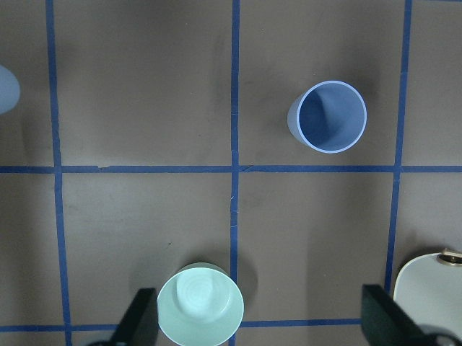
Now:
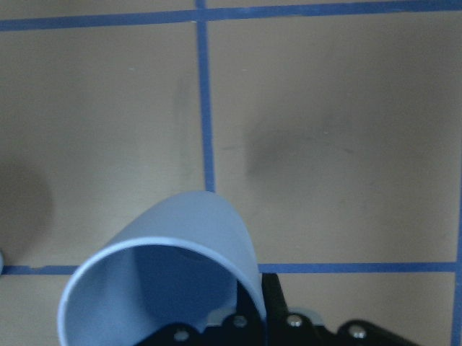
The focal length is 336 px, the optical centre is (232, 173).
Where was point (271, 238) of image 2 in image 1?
[275, 147]
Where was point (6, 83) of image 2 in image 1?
[93, 28]
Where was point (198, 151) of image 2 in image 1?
[229, 84]
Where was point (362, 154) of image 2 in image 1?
hidden
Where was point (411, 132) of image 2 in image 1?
[368, 77]
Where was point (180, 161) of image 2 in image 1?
[216, 91]
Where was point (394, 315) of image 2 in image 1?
[355, 202]
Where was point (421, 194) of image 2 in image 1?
[374, 119]
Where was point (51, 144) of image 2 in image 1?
[124, 75]
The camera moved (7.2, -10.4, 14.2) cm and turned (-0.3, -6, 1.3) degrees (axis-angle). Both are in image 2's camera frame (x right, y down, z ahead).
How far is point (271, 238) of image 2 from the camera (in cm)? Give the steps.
Match in image 1: (275, 147)
Lens distortion: small
With the camera's turn undone = (275, 147) rotated by (0.3, 6, -1.3) degrees = (311, 143)
Shift in y = 143 - 238 = -95 px
Pixels from centre = 143 - 173 = -30 px
Depth = (focal length * move down - pixels from centre * move ahead) / shift = (336 * (-10.4) - (-30) * 14.2) / (-95) = (-3494.4 - (-426)) / (-95) = -3068.4 / (-95) = 32.3 cm
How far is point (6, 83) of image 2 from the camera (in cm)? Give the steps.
Match in image 1: (93, 28)
Lens distortion: small
With the camera's turn undone = (93, 28) rotated by (0.3, 6, -1.3) degrees = (129, 34)
Shift in x = 129 - 6 = 123 px
Pixels from centre = 129 - 232 = -103 px
Depth = (focal length * move right - pixels from centre * move ahead) / shift = (336 * 7.2 - (-103) * 14.2) / 123 = (2419.2 - (-1462.6)) / 123 = 3881.8 / 123 = 31.6 cm
